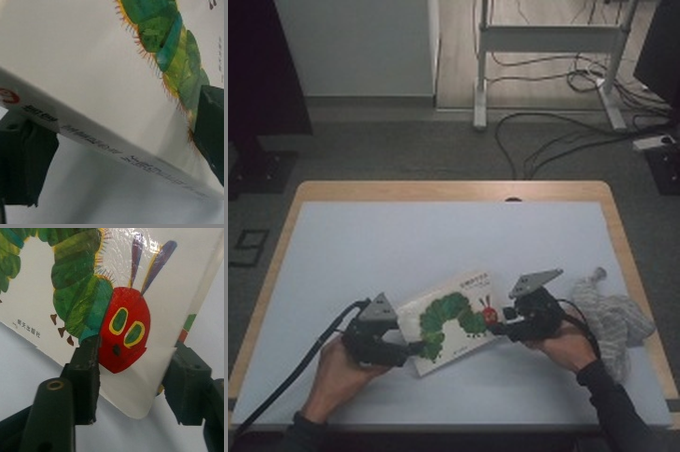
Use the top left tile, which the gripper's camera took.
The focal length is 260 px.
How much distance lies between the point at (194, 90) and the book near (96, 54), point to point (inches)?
About 2.2 inches
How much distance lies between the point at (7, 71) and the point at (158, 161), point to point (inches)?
About 2.2 inches
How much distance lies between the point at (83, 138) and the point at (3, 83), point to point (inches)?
About 1.3 inches
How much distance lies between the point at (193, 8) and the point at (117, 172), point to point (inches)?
About 3.6 inches
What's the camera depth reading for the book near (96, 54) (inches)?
About 2.9 inches
